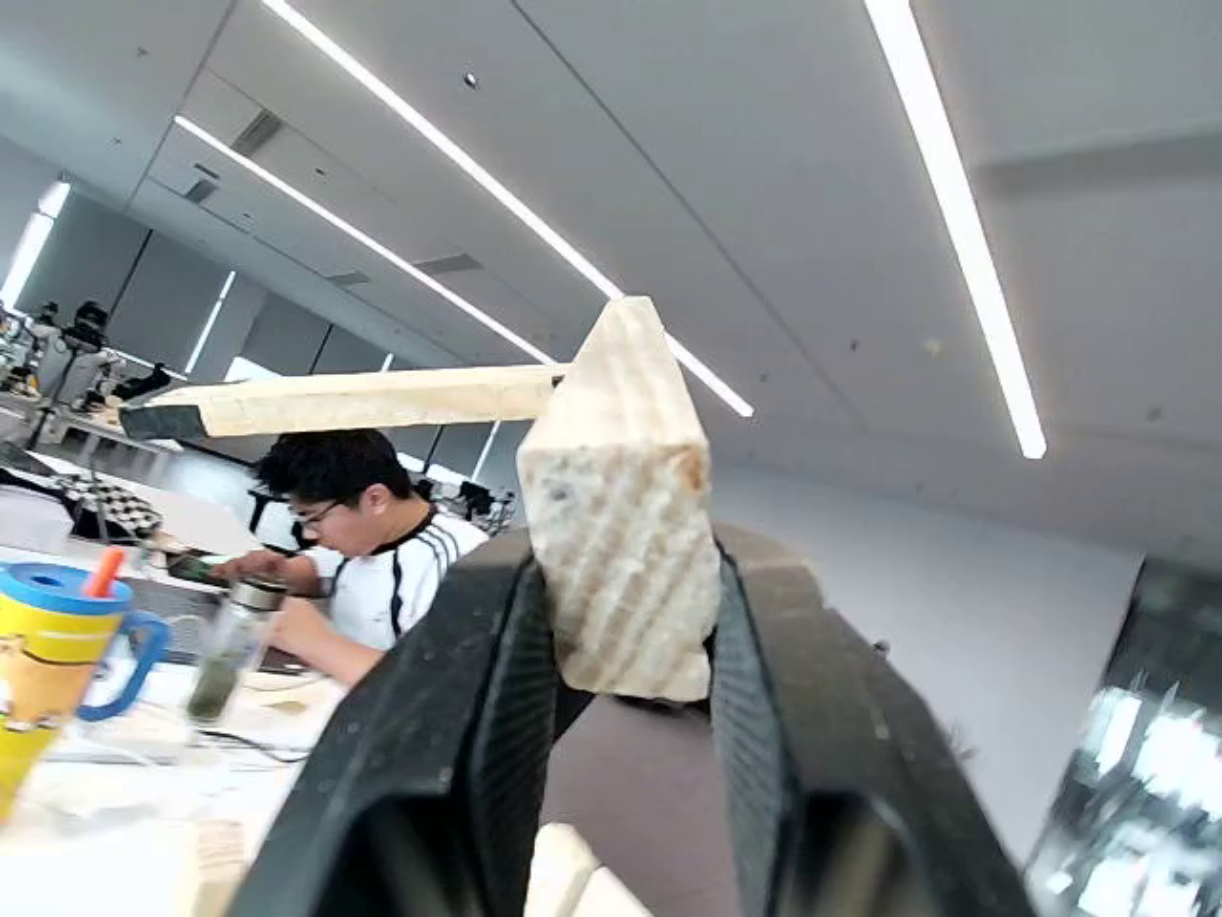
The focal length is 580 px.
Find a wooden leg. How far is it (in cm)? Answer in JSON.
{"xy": [615, 516], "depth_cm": 7.8}
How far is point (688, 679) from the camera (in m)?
0.086
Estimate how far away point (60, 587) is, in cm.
44.7
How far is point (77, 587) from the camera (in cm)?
45.8
